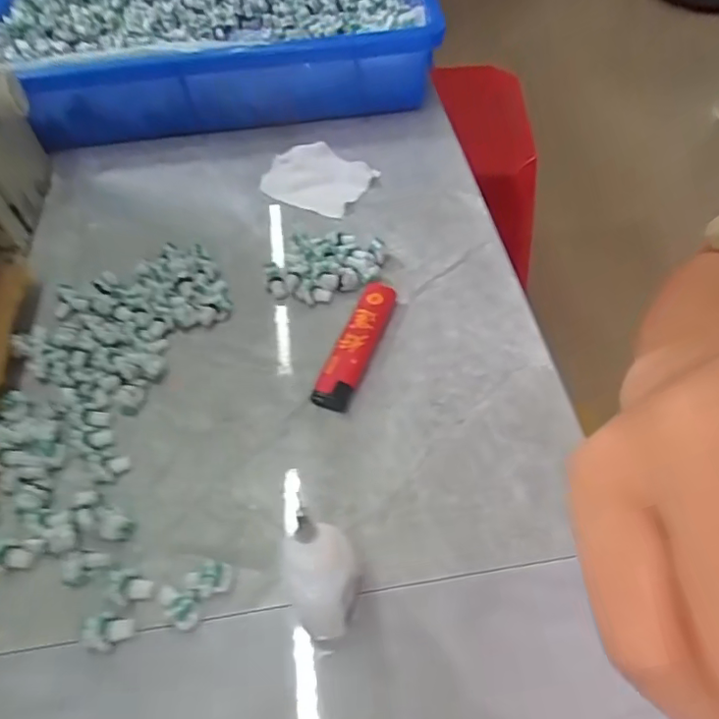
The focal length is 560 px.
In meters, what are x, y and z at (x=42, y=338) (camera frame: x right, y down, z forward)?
(-0.170, -0.011, 0.302)

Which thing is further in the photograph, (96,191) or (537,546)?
(96,191)

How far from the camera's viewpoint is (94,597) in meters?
0.23

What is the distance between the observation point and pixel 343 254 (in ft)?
1.07

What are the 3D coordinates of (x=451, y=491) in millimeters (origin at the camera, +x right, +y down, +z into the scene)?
(41, 58, 249)

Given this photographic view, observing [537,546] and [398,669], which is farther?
[537,546]

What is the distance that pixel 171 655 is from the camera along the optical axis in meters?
0.22

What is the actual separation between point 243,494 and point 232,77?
0.937 feet

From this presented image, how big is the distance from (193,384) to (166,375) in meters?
0.02

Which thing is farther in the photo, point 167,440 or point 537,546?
point 167,440

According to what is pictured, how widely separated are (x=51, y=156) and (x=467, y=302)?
13.09 inches

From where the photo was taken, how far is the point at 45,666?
21.9 centimetres

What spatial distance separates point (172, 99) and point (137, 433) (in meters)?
0.25

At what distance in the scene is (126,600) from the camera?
0.745 ft

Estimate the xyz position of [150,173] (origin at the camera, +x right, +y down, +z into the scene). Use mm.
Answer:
(-149, -133, 401)

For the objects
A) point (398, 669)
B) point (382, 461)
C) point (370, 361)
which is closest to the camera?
point (398, 669)

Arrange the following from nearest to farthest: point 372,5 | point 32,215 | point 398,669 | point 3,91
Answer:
point 398,669 → point 3,91 → point 32,215 → point 372,5

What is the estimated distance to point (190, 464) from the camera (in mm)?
266

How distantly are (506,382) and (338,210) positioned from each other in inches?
6.35

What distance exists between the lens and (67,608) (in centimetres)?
23.0

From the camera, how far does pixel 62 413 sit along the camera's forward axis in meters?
0.28

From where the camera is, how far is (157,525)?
0.25 metres

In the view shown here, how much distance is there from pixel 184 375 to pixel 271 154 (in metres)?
0.18
